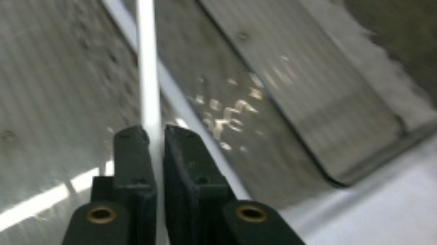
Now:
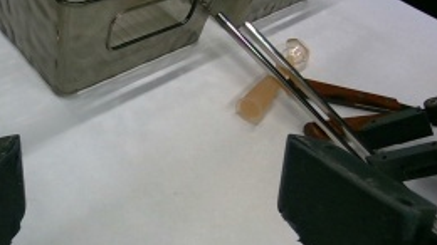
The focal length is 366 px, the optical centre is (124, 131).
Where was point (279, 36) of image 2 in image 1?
out of view
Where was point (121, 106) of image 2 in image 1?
[324, 228]
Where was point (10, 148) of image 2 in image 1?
on the gripper
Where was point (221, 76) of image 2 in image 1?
[430, 187]
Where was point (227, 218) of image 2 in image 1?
out of view
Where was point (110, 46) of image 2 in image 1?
hidden
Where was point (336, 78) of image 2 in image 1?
out of view
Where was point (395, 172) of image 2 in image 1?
out of view
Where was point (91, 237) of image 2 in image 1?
out of view
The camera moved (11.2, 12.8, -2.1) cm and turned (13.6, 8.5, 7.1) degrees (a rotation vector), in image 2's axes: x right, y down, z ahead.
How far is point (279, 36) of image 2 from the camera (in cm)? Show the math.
In image 1: out of view, so can't triangulate
Depth ≈ 36.2 cm
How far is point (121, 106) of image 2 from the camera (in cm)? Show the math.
In image 1: (324, 228)
Lens distortion: small
With the camera's turn undone = (324, 228) rotated by (-13.6, -8.5, -7.1) degrees = (287, 294)
Disparity in y = 294 - 106 = 188 px
Pixels from centre = 294 - 131 = 163 px
Depth = (focal length × move down - pixels from centre × move ahead) / disparity = (366 × 12.8 - 163 × (-2.1)) / 188 = (4684.8 - (-342.3)) / 188 = 5027.1 / 188 = 26.7 cm
